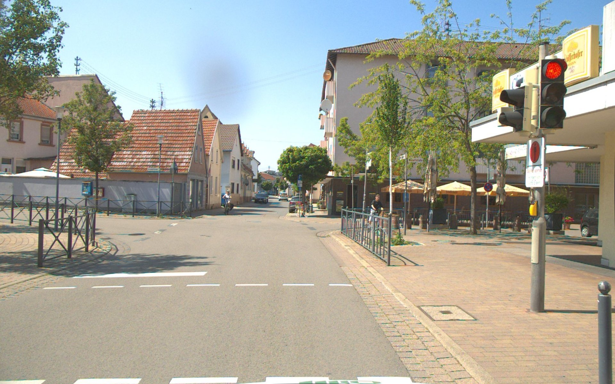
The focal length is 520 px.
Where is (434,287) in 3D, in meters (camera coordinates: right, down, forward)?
(1.90, 1.47, 8.07)

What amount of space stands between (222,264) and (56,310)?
4.69 metres

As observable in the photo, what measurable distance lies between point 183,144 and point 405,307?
34500mm

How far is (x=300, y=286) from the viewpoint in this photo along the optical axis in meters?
8.12

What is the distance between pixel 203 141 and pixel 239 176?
22.6 meters

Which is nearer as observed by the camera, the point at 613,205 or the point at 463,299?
the point at 463,299

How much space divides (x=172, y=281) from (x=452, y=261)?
594 centimetres

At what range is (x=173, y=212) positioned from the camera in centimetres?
3348

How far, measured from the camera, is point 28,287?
8397 millimetres

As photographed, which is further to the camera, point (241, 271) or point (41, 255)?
point (41, 255)

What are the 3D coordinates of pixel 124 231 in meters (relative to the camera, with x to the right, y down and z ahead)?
(-7.58, 1.64, 20.86)

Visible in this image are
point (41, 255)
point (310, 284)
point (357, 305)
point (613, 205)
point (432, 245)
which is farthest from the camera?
point (432, 245)

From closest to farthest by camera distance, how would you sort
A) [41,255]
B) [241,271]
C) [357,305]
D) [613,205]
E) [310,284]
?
1. [357,305]
2. [310,284]
3. [241,271]
4. [613,205]
5. [41,255]

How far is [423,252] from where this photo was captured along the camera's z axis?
12.7 metres

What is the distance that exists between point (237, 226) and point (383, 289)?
1637 centimetres

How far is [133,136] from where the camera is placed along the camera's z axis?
34.7 metres

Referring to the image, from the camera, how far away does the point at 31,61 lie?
12273 millimetres

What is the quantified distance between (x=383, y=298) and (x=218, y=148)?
143 ft

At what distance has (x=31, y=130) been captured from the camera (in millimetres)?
45155

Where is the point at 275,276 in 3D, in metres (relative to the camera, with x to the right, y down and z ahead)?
(-0.66, 1.48, 9.18)

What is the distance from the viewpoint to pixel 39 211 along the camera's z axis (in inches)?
1286

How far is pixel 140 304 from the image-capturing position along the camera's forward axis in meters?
6.91

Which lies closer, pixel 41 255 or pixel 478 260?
pixel 478 260
